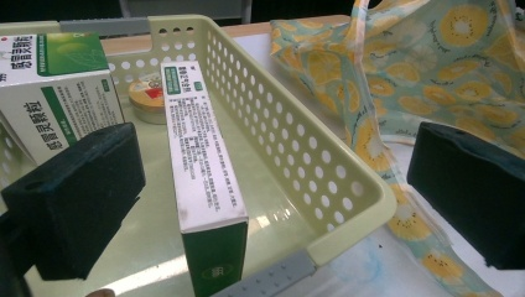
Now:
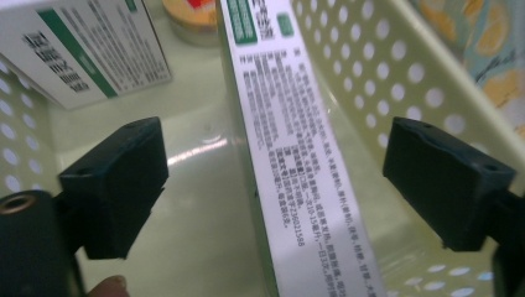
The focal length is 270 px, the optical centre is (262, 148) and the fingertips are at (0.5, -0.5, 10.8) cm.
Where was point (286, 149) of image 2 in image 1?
[190, 137]
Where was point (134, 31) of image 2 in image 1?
[105, 105]
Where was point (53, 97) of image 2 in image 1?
[30, 153]
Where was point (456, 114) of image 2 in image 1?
[299, 124]
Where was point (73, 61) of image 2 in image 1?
[56, 124]
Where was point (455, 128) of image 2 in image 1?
[301, 131]
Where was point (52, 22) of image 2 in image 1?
[49, 95]
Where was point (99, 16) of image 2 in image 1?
[82, 93]
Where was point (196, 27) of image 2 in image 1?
[152, 109]
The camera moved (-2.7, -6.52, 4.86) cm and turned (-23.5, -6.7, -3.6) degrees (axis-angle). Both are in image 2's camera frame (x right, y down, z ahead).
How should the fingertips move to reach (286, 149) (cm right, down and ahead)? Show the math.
Match in image 1: (190, 137)
Lens distortion: small
With the camera's turn undone = (190, 137) rotated by (23.5, 6.7, 3.6) degrees = (222, 15)
Disparity in y = 15 - 149 = -134 px
Pixels from centre = 15 - 148 = -133 px
Depth = (focal length × move down - pixels from centre × move ahead) / disparity = (270 × (-6.52) - (-133) × 4.86) / (-134) = (-1760.4 - (-646.38)) / (-134) = -1114.02 / (-134) = 8.3 cm
Right of the camera = (x - centre x) × depth / focal length = (286 - 262) × 8.3 / 270 = 0.7 cm
Down from the camera = (y - centre y) × depth / focal length = (149 - 148) × 8.3 / 270 = 0.0 cm
From the fingertips = (right, down, depth) - fingertips = (0.7, 0.0, 8.3) - (0.5, -0.5, 10.8) = (0.2, 0.5, -2.5) cm
Between the fingers? maybe
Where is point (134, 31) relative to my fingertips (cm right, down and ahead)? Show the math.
Match in image 1: (105, 105)
Lens distortion: small
With the camera's turn undone = (105, 105) rotated by (23.5, 6.7, 3.6) degrees = (129, -28)
Disparity in y = -28 - 31 = -59 px
Pixels from centre = -28 - 148 = -176 px
Depth = (focal length × move down - pixels from centre × move ahead) / disparity = (270 × (-6.52) - (-176) × 4.86) / (-59) = (-1760.4 - (-855.36)) / (-59) = -905.04 / (-59) = 15.3 cm
Right of the camera ≈ -7.4 cm
Down from the camera ≈ -6.7 cm
From the fingertips = (right, down, depth) - fingertips = (-7.4, -6.7, 15.3) - (0.5, -0.5, 10.8) = (-7.9, -6.2, 4.5) cm
Between the fingers? no
